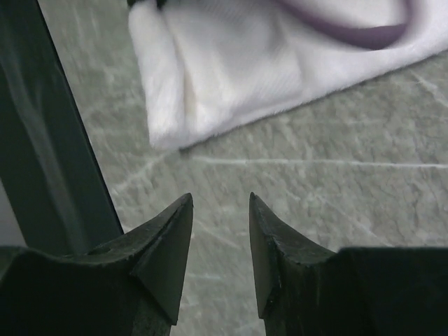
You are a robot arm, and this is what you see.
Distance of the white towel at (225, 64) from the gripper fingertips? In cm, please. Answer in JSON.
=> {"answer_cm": 15.6}
